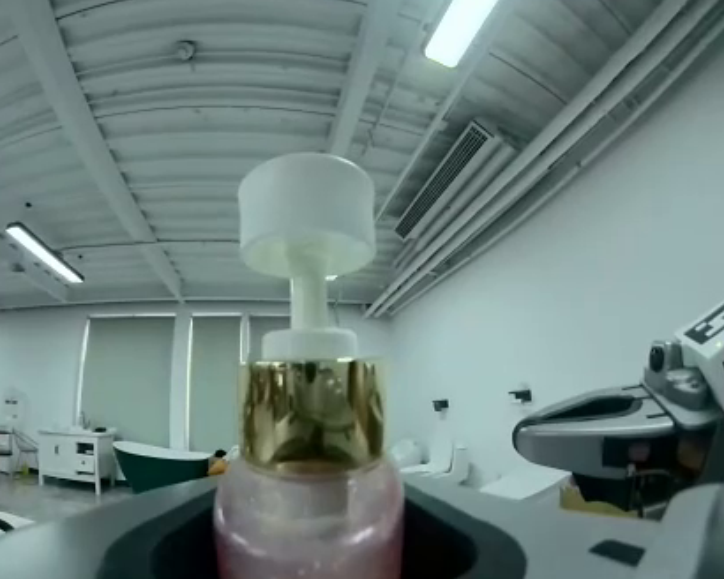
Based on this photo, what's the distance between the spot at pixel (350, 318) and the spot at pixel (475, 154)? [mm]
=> The Euclidean distance from the spot at pixel (350, 318) to the spot at pixel (475, 154) measures 2967 mm.
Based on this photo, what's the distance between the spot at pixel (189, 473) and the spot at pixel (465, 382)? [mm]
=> The Euclidean distance from the spot at pixel (189, 473) to the spot at pixel (465, 382) measures 3224 mm.
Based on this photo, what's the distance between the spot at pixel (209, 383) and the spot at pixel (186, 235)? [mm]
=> The Euclidean distance from the spot at pixel (209, 383) to the spot at pixel (186, 235) measures 2076 mm.
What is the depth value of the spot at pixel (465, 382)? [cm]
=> Measured from the camera, the spot at pixel (465, 382) is 270 cm away.
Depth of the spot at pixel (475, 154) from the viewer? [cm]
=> From where the picture was taken, the spot at pixel (475, 154) is about 178 cm away.
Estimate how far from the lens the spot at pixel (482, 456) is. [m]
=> The spot at pixel (482, 456) lies at roughly 2.24 m from the camera.
